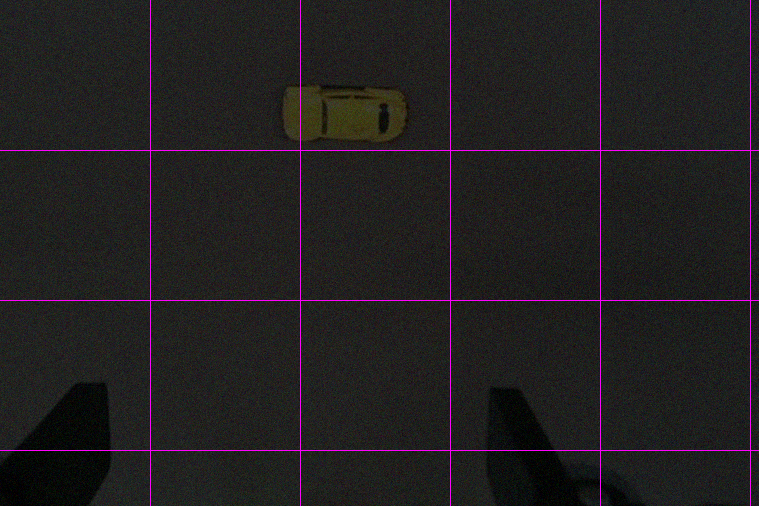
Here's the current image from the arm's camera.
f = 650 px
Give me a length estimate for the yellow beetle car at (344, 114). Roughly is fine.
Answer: 106 mm
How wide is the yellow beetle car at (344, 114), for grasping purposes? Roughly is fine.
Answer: 45 mm
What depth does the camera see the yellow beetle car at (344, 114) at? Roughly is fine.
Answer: 536 mm
